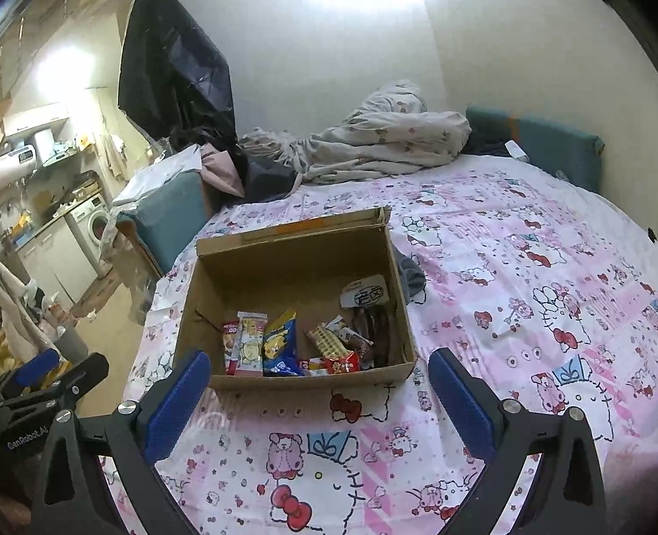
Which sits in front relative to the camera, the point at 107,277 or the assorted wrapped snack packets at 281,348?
The assorted wrapped snack packets at 281,348.
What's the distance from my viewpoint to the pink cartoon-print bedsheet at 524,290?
Around 13.7 inches.
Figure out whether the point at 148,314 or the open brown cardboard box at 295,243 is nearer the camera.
The open brown cardboard box at 295,243.
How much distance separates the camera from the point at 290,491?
Around 8.3 inches.
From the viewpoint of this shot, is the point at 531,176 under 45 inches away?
Yep.
